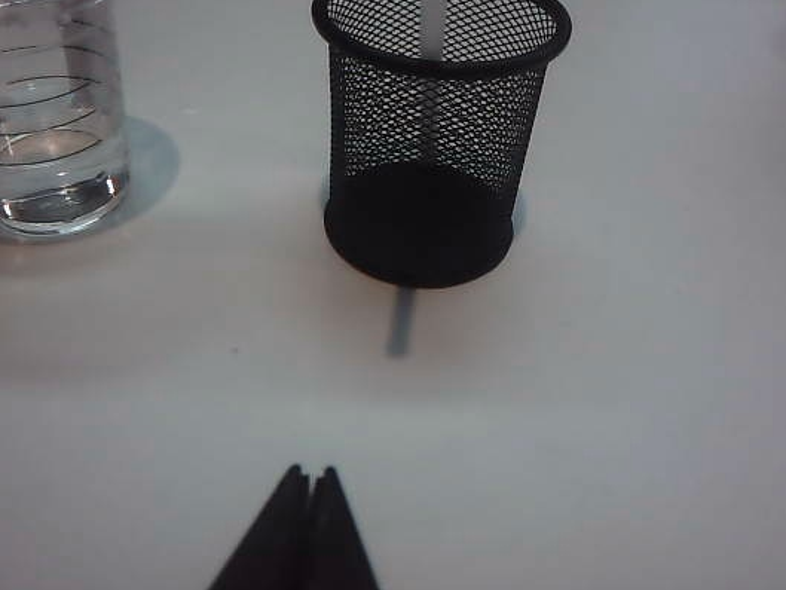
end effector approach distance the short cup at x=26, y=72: 159 mm
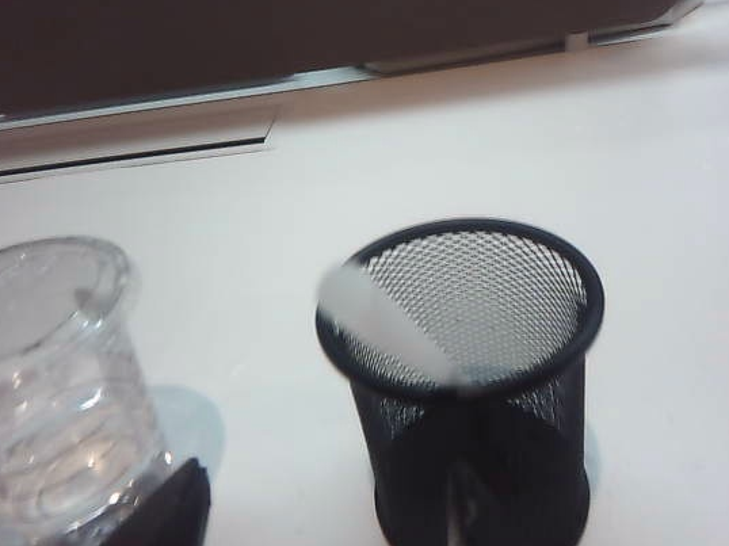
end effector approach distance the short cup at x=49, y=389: 75 mm
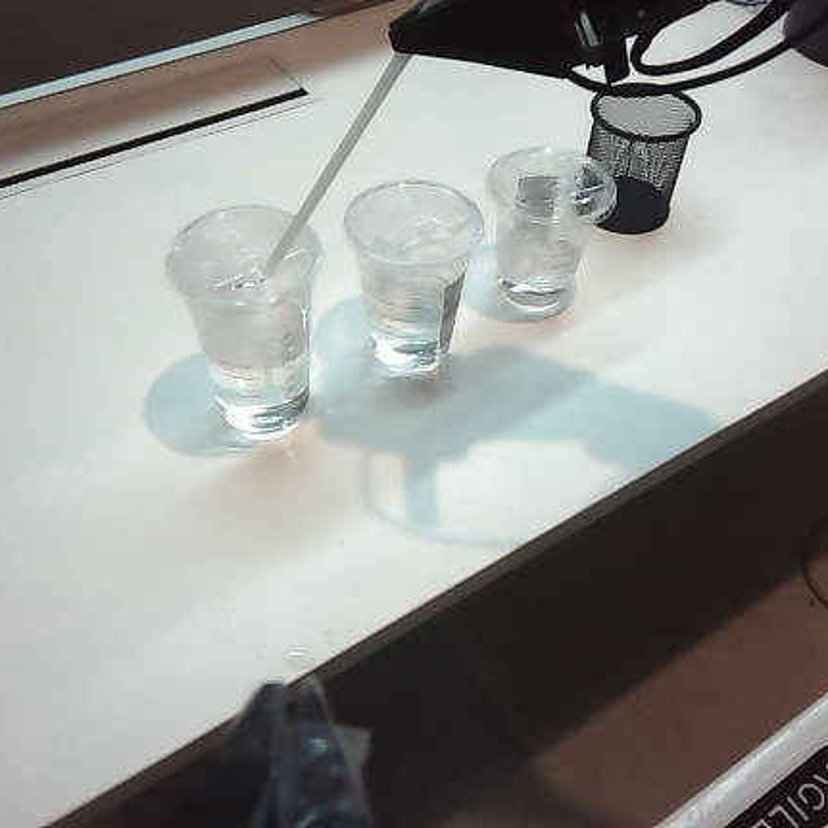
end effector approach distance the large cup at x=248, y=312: 407 mm
